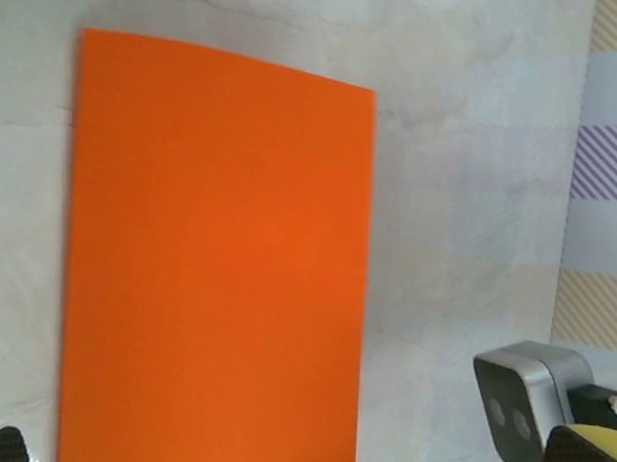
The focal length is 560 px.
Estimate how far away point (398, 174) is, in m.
0.317
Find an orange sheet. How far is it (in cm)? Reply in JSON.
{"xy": [222, 166], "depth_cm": 17.5}
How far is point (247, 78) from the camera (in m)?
0.178
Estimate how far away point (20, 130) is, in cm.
15.2
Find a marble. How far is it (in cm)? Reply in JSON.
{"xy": [453, 10], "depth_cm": 34.4}
